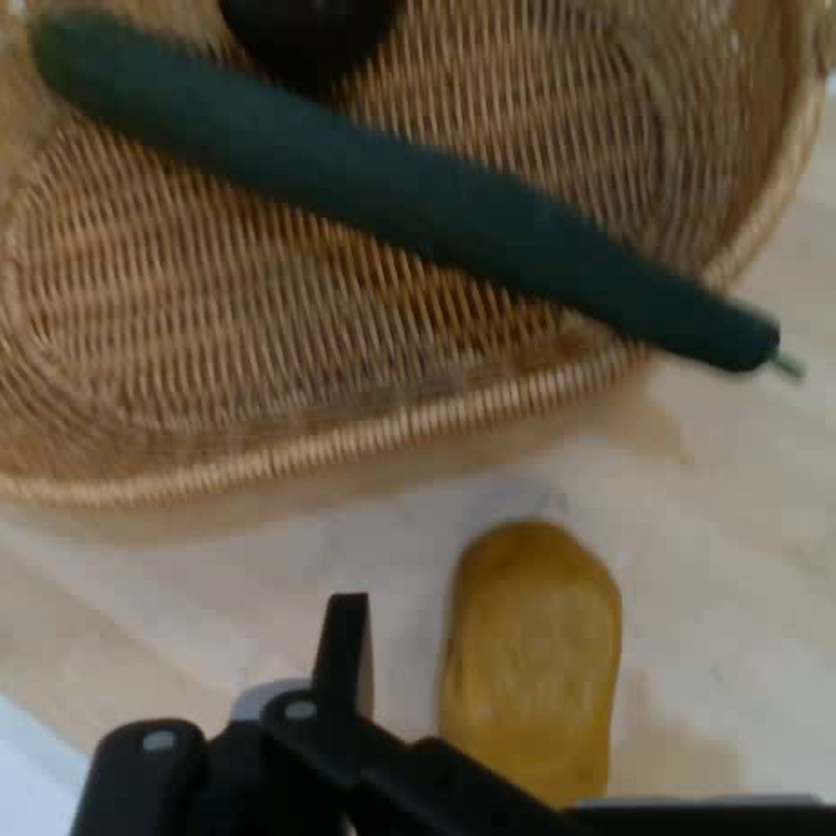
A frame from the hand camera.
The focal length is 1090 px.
Prompt: How wide must the gripper open to fit around the cucumber near [407, 189]?
A: 1.5 centimetres B: 1.0 centimetres C: 3.4 centimetres D: 2.3 centimetres
Response: C

Prompt: Looking at this photo, what's the depth of the basket near [95, 361]?
A: 25.6 centimetres B: 43.6 centimetres
Response: B

